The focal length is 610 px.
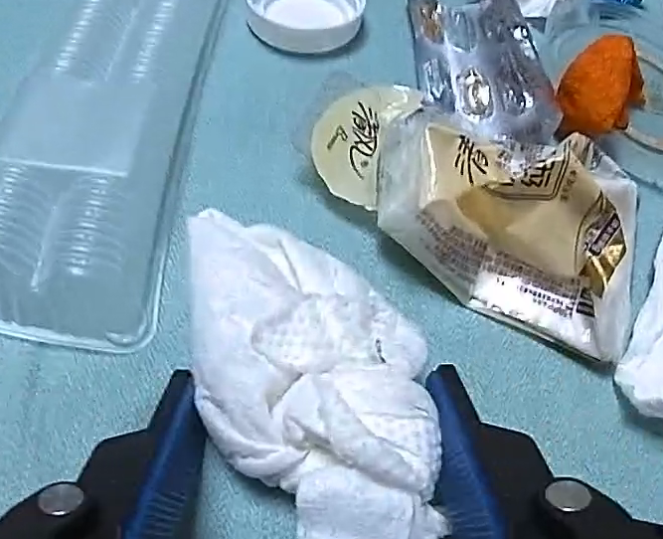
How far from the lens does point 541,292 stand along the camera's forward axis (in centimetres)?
14.2

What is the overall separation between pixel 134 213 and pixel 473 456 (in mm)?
91

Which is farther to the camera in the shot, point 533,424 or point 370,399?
point 533,424

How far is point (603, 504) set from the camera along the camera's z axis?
2.99 inches

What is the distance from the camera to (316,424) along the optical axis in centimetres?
10.4

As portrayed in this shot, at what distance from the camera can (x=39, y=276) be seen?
12.2cm

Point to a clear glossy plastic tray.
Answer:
(96, 139)

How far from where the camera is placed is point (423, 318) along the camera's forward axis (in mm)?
145

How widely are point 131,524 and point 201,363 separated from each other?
0.131 ft

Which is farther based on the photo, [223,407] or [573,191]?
[573,191]

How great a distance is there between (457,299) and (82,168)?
0.095m

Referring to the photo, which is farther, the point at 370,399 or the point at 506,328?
the point at 506,328

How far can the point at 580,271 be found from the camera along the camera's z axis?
0.136 metres

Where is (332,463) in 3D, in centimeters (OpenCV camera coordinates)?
(0.0, 3.4, 10.3)

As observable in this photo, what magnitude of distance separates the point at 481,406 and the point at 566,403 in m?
0.022

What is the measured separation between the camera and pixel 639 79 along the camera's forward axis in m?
0.182

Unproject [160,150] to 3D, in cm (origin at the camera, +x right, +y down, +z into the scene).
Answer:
(-4.3, -3.0, 14.9)

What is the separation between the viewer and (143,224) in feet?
0.455
